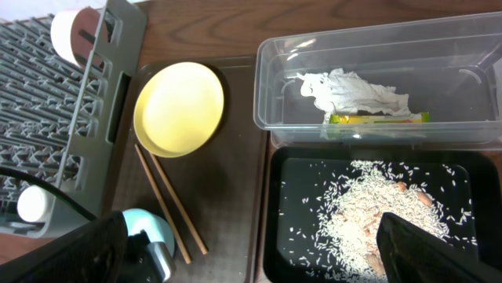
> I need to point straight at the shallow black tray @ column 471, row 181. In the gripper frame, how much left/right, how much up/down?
28.7 cm to the right, 11.2 cm down
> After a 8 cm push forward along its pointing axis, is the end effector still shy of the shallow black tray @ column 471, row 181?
Yes
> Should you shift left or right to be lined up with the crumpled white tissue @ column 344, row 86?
Right
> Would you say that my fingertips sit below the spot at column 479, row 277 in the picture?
No
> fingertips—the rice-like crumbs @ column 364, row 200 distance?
~31.0 cm
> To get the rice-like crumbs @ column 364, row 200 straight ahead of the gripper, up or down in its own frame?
Down
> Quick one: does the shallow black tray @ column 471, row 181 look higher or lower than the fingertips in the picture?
Higher
